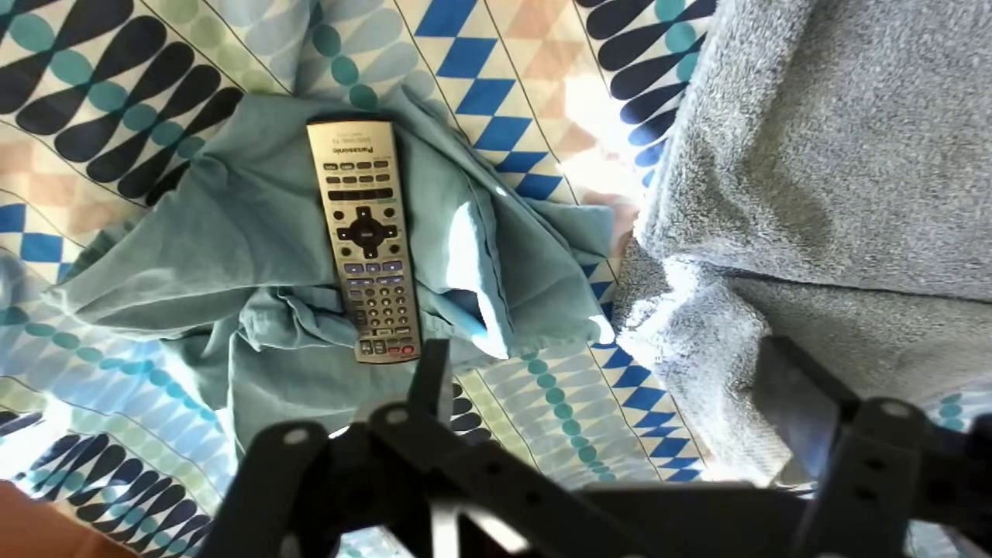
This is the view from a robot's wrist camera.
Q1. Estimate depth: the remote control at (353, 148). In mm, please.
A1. About 340 millimeters.

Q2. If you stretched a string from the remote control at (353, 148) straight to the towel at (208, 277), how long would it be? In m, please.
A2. Estimated: 0.116 meters.

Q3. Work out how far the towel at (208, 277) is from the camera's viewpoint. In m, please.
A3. Estimated at 0.339 meters.

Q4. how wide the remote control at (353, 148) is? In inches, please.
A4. roughly 1.9 inches

